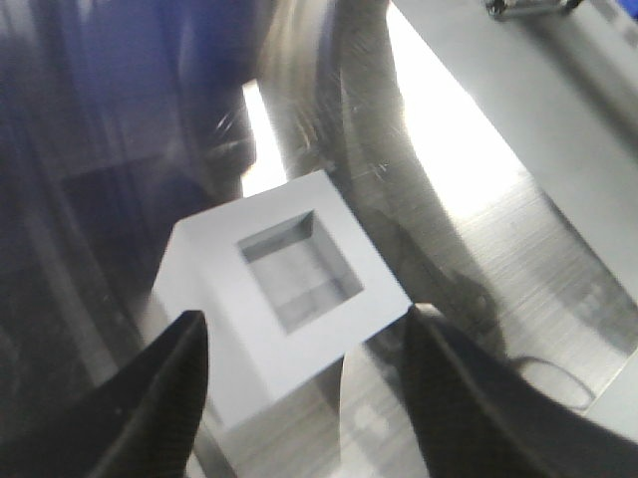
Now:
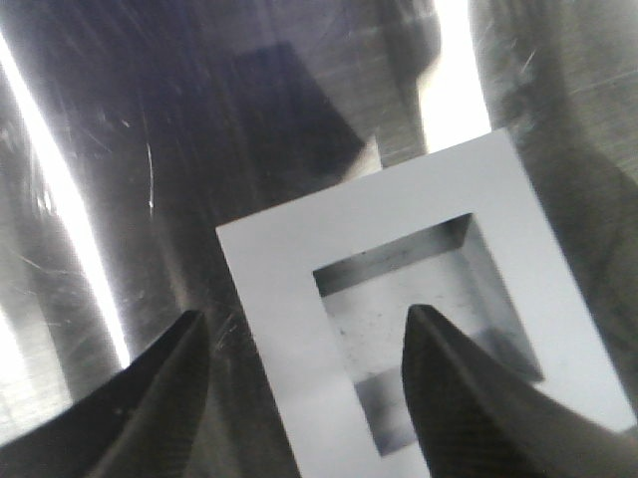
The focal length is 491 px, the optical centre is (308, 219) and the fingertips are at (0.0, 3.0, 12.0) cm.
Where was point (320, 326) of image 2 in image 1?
[245, 273]
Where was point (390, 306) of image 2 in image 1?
[278, 268]
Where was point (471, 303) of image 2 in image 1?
[321, 266]
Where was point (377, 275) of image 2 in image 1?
[269, 253]
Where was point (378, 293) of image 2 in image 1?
[271, 262]
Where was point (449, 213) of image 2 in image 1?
[301, 212]
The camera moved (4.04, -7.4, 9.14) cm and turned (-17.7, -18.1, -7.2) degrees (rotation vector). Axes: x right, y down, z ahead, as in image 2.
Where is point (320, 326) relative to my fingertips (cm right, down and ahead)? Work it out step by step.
In image 1: (245, 273)
Lens distortion: small
With the camera's turn undone = (245, 273) rotated by (17.7, 18.1, 7.2) degrees = (406, 120)
Parallax in y = 120 - 326 = -206 px
Pixels from centre = 120 - 219 = -99 px
Depth = (focal length * move down - pixels from centre * move ahead) / parallax = (491 * (-7.4) - (-99) * 9.14) / (-206) = (-3633.4 - (-904.86)) / (-206) = -2728.54 / (-206) = 13.2 cm
Right of the camera = (x - centre x) * depth / focal length = (320 - 308) * 13.2 / 491 = 0.3 cm
Down from the camera = (y - centre y) * depth / focal length = (326 - 219) * 13.2 / 491 = 2.9 cm
Offset = (right, down, depth) - fingertips = (0.3, 2.9, 13.2) - (0.0, 3.0, 12.0) = (0.3, -0.1, 1.2) cm
If I closed now, would that point be between the fingertips? maybe
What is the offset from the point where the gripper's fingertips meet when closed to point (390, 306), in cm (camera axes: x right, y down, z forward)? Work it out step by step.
In image 1: (278, 268)
Lens distortion: small
With the camera's turn undone = (278, 268) rotated by (17.7, 18.1, 7.2) degrees = (441, 119)
Parallax in y = 119 - 306 = -187 px
Pixels from centre = 119 - 219 = -100 px
Depth = (focal length * move down - pixels from centre * move ahead) / parallax = (491 * (-7.4) - (-100) * 9.14) / (-187) = (-3633.4 - (-914)) / (-187) = -2719.4 / (-187) = 14.5 cm
Right of the camera = (x - centre x) * depth / focal length = (390 - 308) * 14.5 / 491 = 2.4 cm
Down from the camera = (y - centre y) * depth / focal length = (306 - 219) * 14.5 / 491 = 2.6 cm
Offset = (right, down, depth) - fingertips = (2.4, 2.6, 14.5) - (0.0, 3.0, 12.0) = (2.4, -0.4, 2.5) cm
If I closed now, would that point be between the fingertips? no
